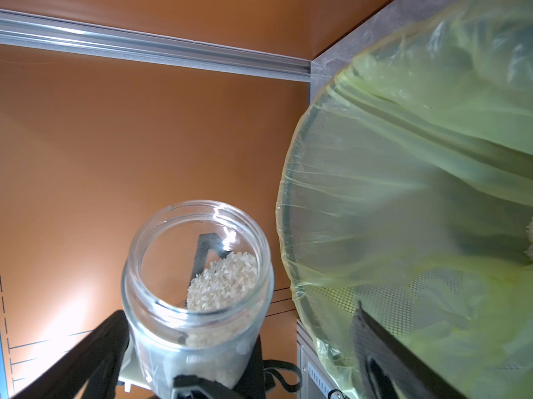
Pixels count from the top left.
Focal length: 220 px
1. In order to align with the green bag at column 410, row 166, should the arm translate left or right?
right
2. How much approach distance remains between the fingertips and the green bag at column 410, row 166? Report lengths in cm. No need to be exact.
16
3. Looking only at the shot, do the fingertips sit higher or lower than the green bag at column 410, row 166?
lower
